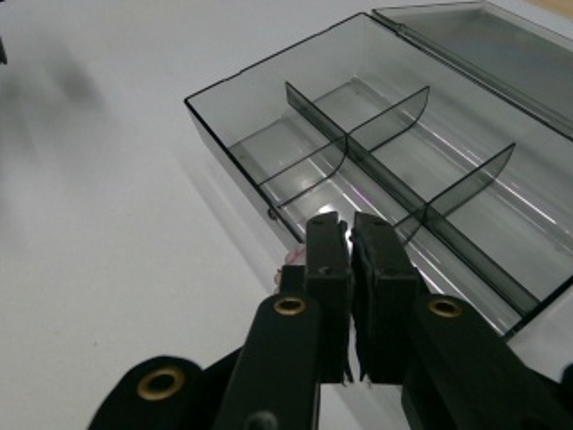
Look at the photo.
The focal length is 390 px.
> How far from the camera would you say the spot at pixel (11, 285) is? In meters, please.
0.216m, roughly.
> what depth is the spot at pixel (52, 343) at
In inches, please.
Maybe 7.6in.
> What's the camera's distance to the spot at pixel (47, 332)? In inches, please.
It's about 7.7in away.
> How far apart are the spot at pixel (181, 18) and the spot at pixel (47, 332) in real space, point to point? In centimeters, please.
Looks like 28.3cm.
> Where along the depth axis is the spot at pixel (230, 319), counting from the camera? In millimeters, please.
It's 185mm away.
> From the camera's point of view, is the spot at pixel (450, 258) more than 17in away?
No
